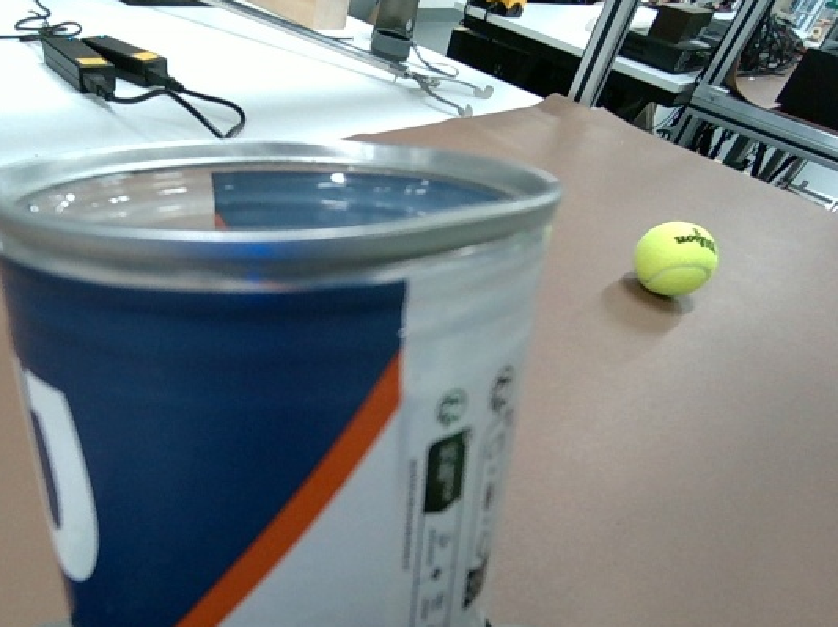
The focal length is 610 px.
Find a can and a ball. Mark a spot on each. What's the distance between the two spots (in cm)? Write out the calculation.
Can: pixel (269, 338), depth ≈ 6.3 cm
Ball: pixel (675, 253), depth ≈ 53.9 cm
Difference across the image ≈ 32.4 cm
Depth difference = 53.9 − 6.3 = 47.6 cm
Straight-line distance = √(difference across the image² + depth difference²) = √(32.4² + 47.6²) = 57.6 cm
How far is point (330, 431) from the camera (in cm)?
6.9
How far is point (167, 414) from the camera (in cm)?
6.7
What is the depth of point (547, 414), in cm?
41.0
